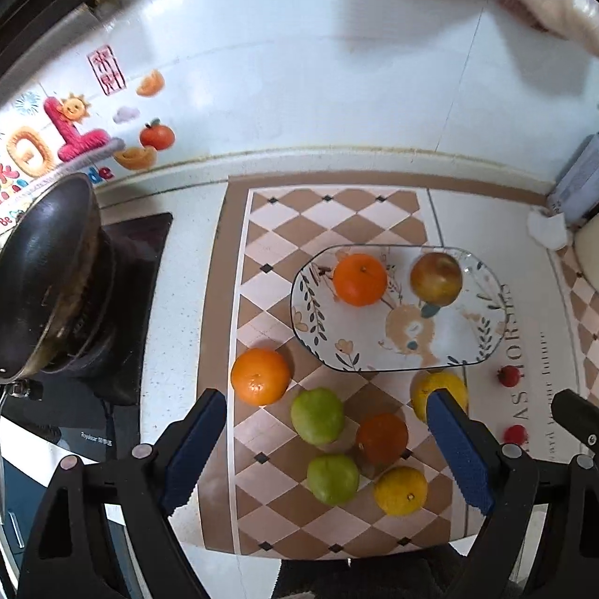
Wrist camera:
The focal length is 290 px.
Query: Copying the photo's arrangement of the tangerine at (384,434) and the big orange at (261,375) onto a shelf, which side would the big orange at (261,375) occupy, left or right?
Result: left
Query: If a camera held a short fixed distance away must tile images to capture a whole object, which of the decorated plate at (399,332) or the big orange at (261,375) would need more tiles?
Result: the decorated plate
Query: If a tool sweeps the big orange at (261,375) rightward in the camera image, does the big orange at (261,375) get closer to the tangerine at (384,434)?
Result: yes
